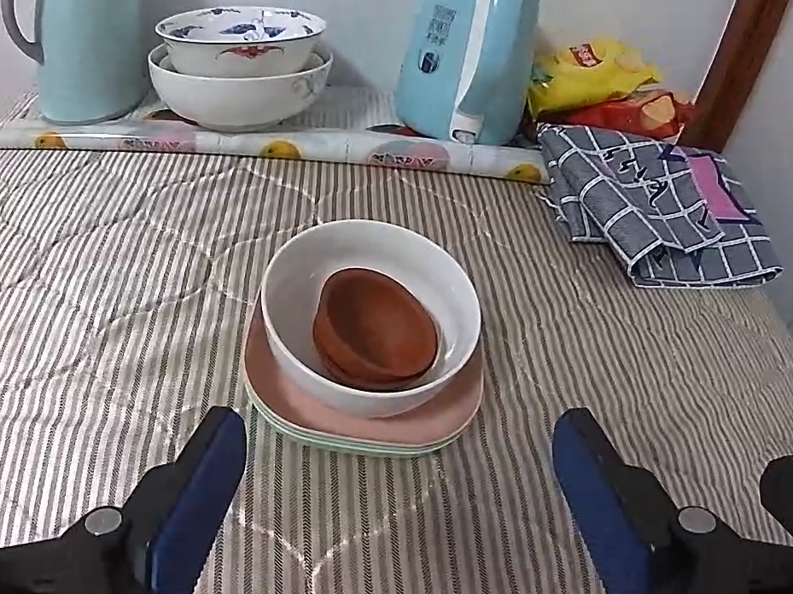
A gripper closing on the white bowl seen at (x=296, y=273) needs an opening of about 0.120 m.
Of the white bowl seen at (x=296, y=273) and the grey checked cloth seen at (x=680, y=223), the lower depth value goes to the white bowl.
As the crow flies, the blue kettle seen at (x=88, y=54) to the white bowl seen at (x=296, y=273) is 0.368 m.
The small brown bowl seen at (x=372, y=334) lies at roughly 0.294 m from the camera.
